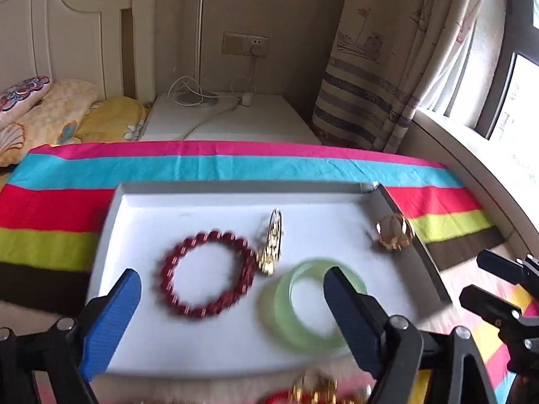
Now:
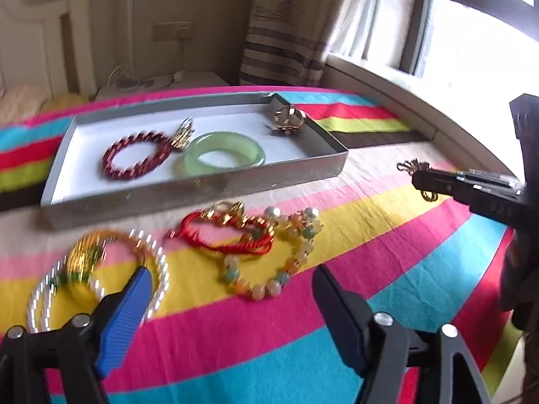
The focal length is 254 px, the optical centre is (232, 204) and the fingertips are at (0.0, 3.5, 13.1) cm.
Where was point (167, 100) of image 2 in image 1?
[247, 176]
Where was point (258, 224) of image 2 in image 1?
out of view
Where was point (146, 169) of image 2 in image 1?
[222, 305]
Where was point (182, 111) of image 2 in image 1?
[266, 195]
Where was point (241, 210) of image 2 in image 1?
[332, 389]
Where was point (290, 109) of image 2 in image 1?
[399, 222]
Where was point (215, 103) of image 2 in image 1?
[307, 190]
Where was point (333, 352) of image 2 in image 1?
out of view
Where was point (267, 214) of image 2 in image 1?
[358, 394]
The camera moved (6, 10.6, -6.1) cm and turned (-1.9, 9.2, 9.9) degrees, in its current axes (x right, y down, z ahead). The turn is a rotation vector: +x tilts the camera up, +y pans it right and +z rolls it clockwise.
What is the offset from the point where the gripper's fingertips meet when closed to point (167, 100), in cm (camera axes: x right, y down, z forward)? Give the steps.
Same point in image 1: (247, 176)
Lens distortion: too large to triangulate
Estimated depth ≈ 30.6 cm
Right of the camera ≈ -8.6 cm
Down from the camera ≈ -13.6 cm
Offset = (right, down, depth) - fingertips = (-8.6, -13.6, 30.6) - (0.0, 3.5, 13.1) = (-8.6, -17.1, 17.5) cm
Between the fingers? no
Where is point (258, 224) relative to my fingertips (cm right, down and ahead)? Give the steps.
Same point in image 1: out of view, so can't triangulate
Estimated depth ≈ 19.0 cm
Right of the camera = (x - centre x) · depth / focal length = (258 - 232) · 19.0 / 254 = 1.9 cm
Down from the camera = (y - centre y) · depth / focal length = (224 - 204) · 19.0 / 254 = 1.5 cm
Offset = (right, down, depth) - fingertips = (1.9, 1.5, 19.0) - (0.0, 3.5, 13.1) = (1.9, -2.0, 5.9) cm
Between the fingers? no
